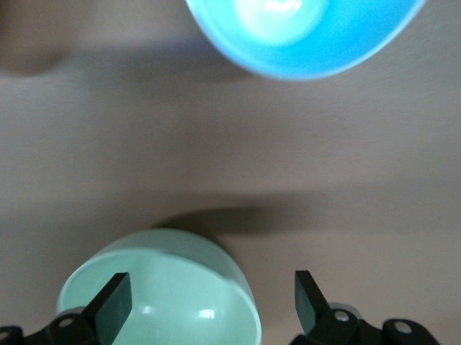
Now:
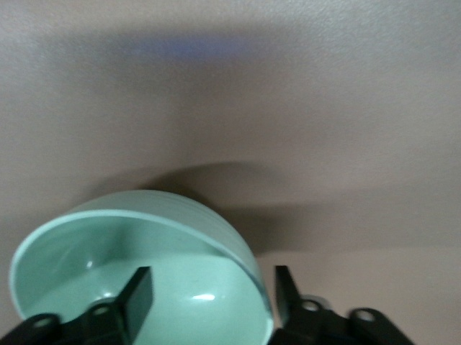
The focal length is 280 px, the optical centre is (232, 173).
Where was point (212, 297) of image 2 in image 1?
[212, 313]
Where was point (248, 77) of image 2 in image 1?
[248, 147]
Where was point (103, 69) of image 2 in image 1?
[138, 134]
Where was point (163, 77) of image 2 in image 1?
[184, 143]
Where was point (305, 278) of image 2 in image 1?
[287, 299]
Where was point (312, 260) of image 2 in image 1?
[293, 284]
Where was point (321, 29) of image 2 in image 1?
[303, 118]
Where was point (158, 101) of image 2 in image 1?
[178, 160]
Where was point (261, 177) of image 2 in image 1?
[255, 218]
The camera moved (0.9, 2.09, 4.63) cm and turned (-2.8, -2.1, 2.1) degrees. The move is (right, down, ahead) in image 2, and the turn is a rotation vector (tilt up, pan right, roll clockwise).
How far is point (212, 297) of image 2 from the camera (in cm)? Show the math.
Same point in image 1: (212, 313)
Lens distortion: small
Corrected for the turn = (212, 313) rotated by (2.8, 2.1, -2.1) degrees = (227, 297)
Disparity in x = 227 − 212 = 15 px
Pixels from centre = 227 − 232 = -5 px
Depth = (focal length × move right − pixels from centre × move ahead) / disparity = (280 × 0.9 − (-5) × 4.63) / 15 = (252 − (-23.15)) / 15 = 275.15 / 15 = 18.3 cm
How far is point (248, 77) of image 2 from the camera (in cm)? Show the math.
Same point in image 1: (248, 147)
Lens distortion: small
Corrected for the turn = (248, 147) rotated by (2.8, 2.1, -2.1) degrees = (257, 132)
Disparity in y = 132 − 77 = 55 px
Pixels from centre = 132 − 173 = -41 px
Depth = (focal length × move down − pixels from centre × move ahead) / disparity = (280 × 2.09 − (-41) × 4.63) / 55 = (585.2 − (-189.83)) / 55 = 775.03 / 55 = 14.1 cm
